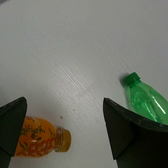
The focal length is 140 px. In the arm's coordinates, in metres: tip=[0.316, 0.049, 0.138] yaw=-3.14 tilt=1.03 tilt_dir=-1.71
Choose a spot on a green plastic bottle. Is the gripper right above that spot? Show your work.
Green plastic bottle: at (148, 105)
Going straight down, the gripper lands at: (52, 101)
Offset right in the picture ≈ 0.186 m
Offset up in the picture ≈ -0.007 m
Picture right, in the arm's axes = (cos(yaw), sin(yaw)) = (cos(-3.14), sin(-3.14)) = (-1.000, -0.002)
Picture up, in the arm's axes = (-sin(yaw), cos(yaw)) = (0.002, -1.000)
Move = offset right × picture right + offset up × picture up = 0.186 × (-1.000, -0.002) + (-0.007) × (0.002, -1.000) = (-0.186, 0.007) m
Target = tip + move = (0.316, 0.049) + (-0.186, 0.007) = (0.130, 0.056) m
Distance to move = √((-0.186)² + 0.007²) = 0.186 m
Lined up (within 0.02 m)? 0.186 ≥ 0.02, so no
